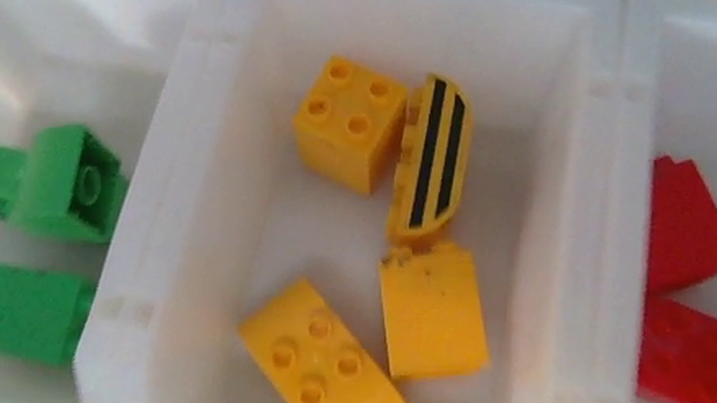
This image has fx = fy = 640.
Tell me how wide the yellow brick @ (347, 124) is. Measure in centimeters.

4.1

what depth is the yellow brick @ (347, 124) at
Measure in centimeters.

22.5

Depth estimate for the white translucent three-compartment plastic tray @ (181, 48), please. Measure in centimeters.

20.0

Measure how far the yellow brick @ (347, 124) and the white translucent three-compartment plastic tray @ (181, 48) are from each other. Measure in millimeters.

62

